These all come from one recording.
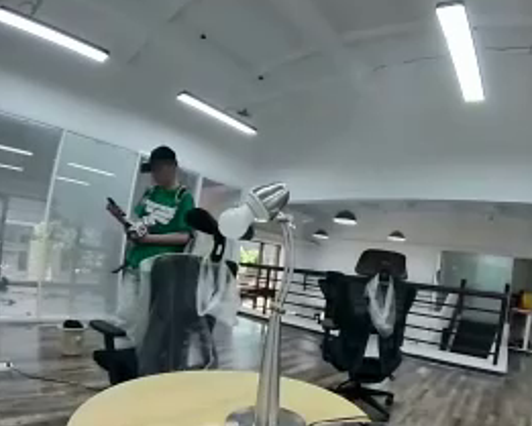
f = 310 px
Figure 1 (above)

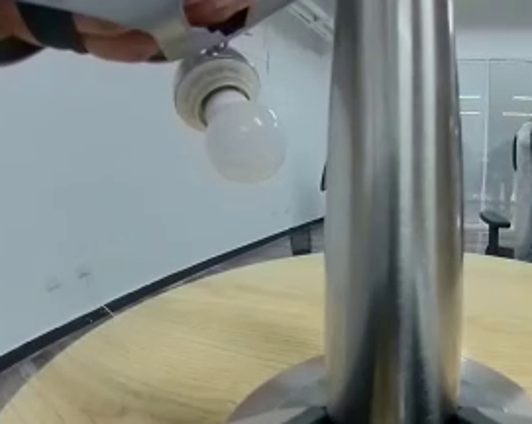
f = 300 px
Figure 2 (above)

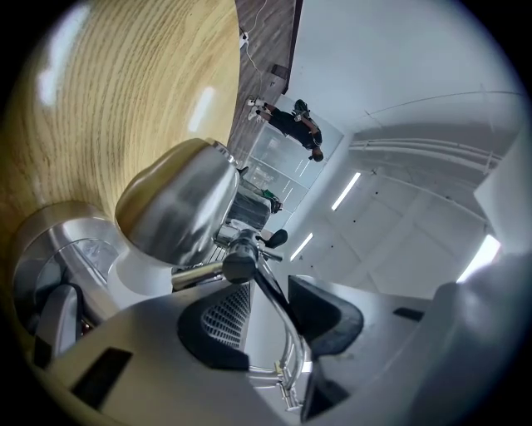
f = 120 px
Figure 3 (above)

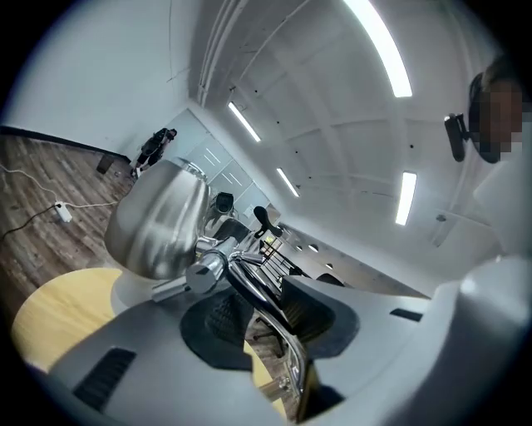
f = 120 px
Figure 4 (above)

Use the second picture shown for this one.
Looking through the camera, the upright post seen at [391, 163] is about 0.2 ft away.
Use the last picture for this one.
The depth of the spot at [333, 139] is 8.2 ft.
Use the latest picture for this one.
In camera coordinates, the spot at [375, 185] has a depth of 8.3 ft.
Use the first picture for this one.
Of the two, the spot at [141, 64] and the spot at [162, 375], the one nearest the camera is the spot at [162, 375].
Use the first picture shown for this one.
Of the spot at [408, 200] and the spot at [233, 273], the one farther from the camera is the spot at [408, 200].
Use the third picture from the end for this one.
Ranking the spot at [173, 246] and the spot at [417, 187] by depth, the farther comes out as the spot at [173, 246].
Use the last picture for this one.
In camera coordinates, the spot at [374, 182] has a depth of 8.1 ft.
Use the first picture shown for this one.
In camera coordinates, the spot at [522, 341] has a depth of 11.1 ft.
